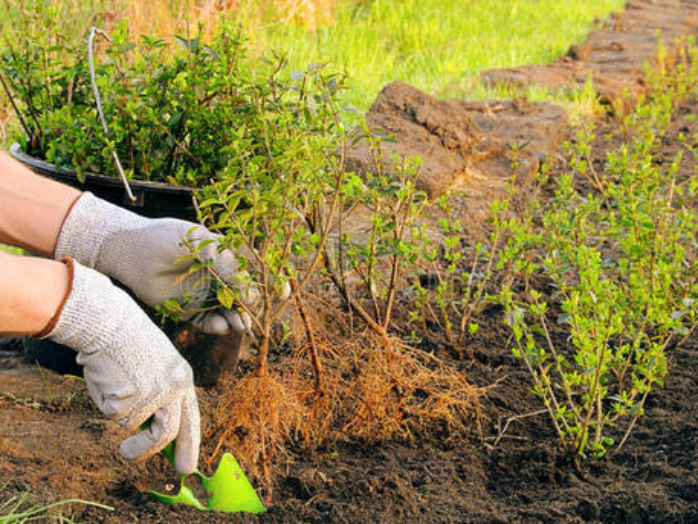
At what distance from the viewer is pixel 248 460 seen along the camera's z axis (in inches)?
86.2

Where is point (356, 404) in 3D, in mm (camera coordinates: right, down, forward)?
(18, 338, 2386)

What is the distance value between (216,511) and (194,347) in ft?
1.46

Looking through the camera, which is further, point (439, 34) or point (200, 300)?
point (439, 34)

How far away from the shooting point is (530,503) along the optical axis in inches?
85.4

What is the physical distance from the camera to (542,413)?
257 cm

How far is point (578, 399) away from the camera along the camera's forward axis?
106 inches

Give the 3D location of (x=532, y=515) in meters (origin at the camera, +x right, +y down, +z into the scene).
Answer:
(0.38, 0.53, 2.09)

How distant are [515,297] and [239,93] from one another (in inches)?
48.5

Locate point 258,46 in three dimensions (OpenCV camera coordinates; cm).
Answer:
(-49, -117, 549)

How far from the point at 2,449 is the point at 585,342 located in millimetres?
1285

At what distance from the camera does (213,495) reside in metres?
2.11

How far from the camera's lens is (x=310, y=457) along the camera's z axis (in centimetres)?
235

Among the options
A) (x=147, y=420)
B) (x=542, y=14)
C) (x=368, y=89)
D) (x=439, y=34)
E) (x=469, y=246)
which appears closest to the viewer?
(x=147, y=420)

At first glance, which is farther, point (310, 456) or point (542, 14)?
point (542, 14)

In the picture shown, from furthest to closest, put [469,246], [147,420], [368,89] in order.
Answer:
[368,89]
[469,246]
[147,420]

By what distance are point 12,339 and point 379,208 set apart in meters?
1.09

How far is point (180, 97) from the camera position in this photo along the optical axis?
2415 millimetres

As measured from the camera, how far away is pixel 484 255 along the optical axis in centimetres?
337

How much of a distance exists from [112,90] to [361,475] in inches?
43.4

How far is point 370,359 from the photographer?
92.0 inches

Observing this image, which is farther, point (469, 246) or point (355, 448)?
point (469, 246)

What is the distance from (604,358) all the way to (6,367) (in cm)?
152
